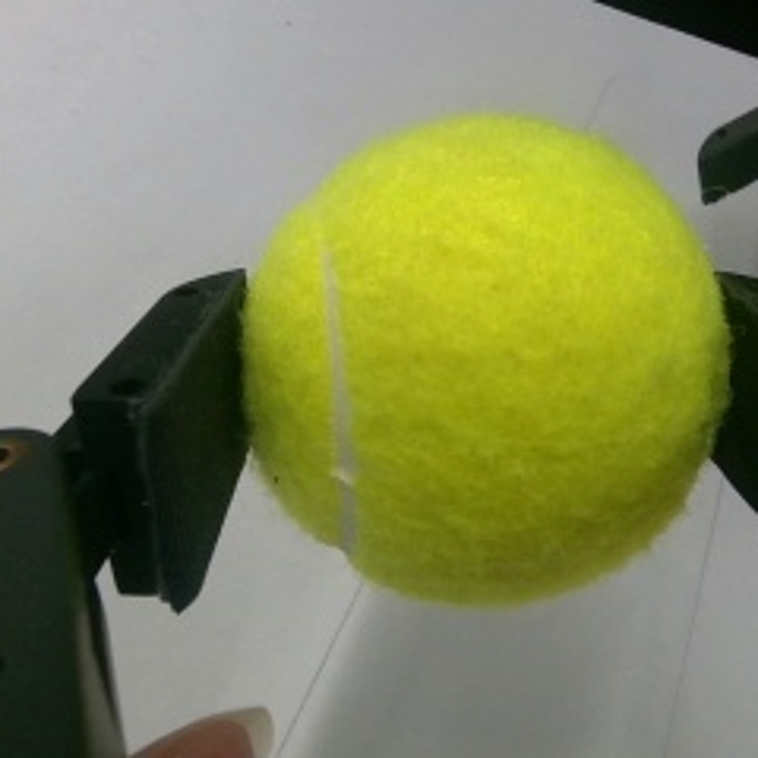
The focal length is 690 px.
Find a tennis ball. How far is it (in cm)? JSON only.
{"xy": [484, 342], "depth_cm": 8.0}
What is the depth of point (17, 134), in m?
0.263
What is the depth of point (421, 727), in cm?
17.7
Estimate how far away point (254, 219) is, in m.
0.259
